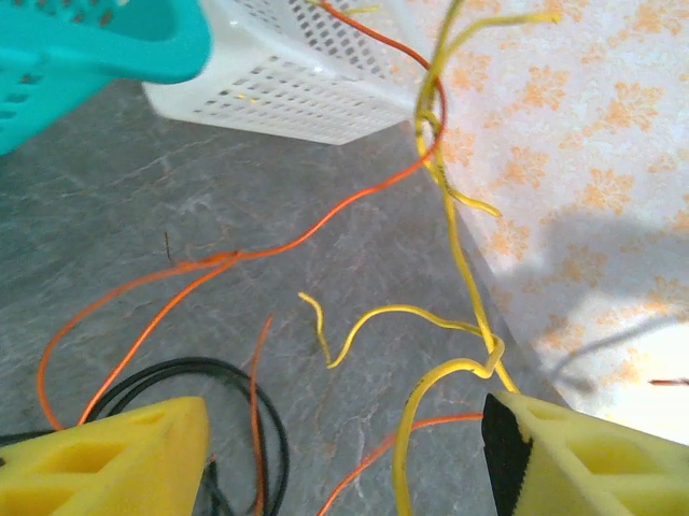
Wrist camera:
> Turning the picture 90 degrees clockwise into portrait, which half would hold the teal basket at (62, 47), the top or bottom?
top
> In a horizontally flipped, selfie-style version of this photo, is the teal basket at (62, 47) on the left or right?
right
